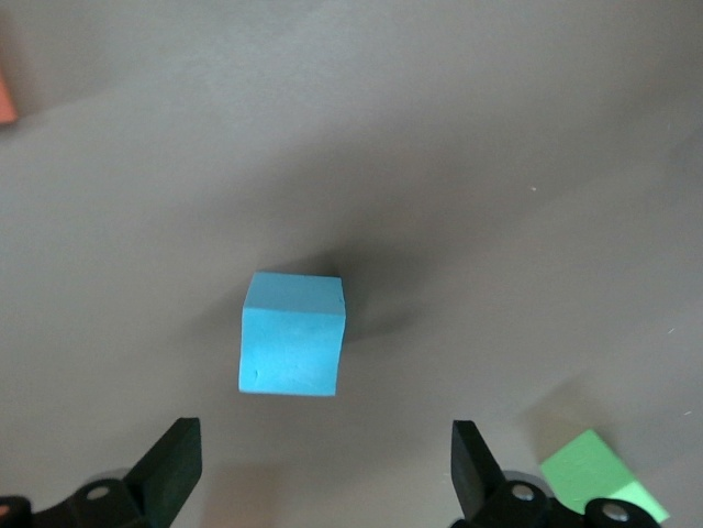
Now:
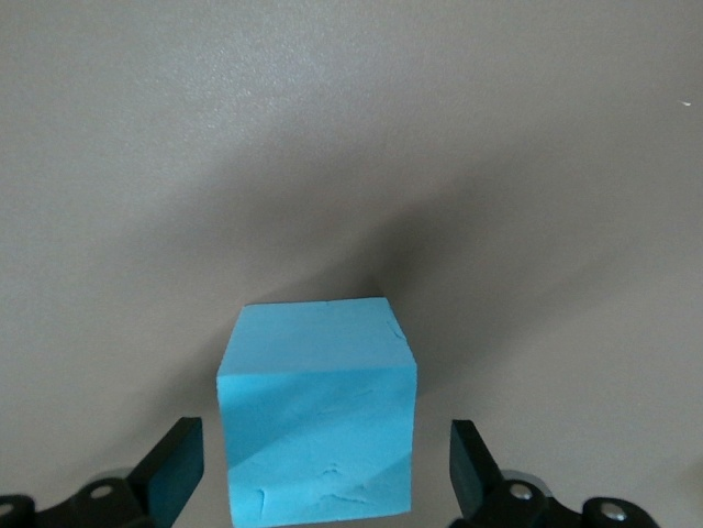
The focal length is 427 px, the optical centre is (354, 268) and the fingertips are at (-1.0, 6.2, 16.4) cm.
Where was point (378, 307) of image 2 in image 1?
[334, 283]
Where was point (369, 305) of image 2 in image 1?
[330, 281]
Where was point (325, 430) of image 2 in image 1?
[294, 344]
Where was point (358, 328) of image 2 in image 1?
[320, 293]
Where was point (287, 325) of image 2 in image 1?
[281, 285]
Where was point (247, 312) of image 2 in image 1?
[257, 276]
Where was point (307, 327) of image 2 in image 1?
[291, 289]
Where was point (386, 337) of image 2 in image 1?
[334, 300]
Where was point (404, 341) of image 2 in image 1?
[343, 303]
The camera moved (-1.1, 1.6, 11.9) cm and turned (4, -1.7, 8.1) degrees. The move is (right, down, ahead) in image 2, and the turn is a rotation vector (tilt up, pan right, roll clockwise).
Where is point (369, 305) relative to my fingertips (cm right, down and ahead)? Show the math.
Match in image 1: (330, 281)
Lens distortion: small
Corrected for the turn = (330, 281) rotated by (-4, 1.7, -8.1) degrees = (347, 313)
Disparity in x = 347 − 369 = -22 px
Pixels from centre = 347 − 354 = -7 px
Depth = (focal length × move right − pixels from centre × move ahead) / disparity = (427 × (-1.1) − (-7) × 11.9) / (-22) = (-469.7 − (-83.3)) / (-22) = -386.4 / (-22) = 17.6 cm
Right of the camera = (x − centre x) × depth / focal length = (369 − 354) × 17.6 / 427 = 0.6 cm
Down from the camera = (y − centre y) × depth / focal length = (305 − 268) × 17.6 / 427 = 1.5 cm
Offset = (right, down, depth) − fingertips = (0.6, 1.5, 17.6) − (-1.0, 6.2, 16.4) = (1.6, -4.7, 1.2) cm
Would closing now pinch that exact spot? no
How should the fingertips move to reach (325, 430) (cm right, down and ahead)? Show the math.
Match in image 1: (294, 344)
Lens distortion: small
Corrected for the turn = (294, 344) rotated by (-4, 1.7, -8.1) degrees = (320, 382)
Disparity in y = 382 − 430 = -48 px
Pixels from centre = 382 − 268 = 114 px
Depth = (focal length × move down − pixels from centre × move ahead) / disparity = (427 × 1.6 − 114 × 11.9) / (-48) = (683.2 − 1356.6) / (-48) = -673.4 / (-48) = 14.0 cm
Right of the camera = (x − centre x) × depth / focal length = (325 − 354) × 14.0 / 427 = -1.0 cm
Down from the camera = (y − centre y) × depth / focal length = (430 − 268) × 14.0 / 427 = 5.3 cm
Offset = (right, down, depth) − fingertips = (-1.0, 5.3, 14.0) − (-1.0, 6.2, 16.4) = (0.0, -0.9, -2.4) cm
Would closing now pinch that exact spot? maybe
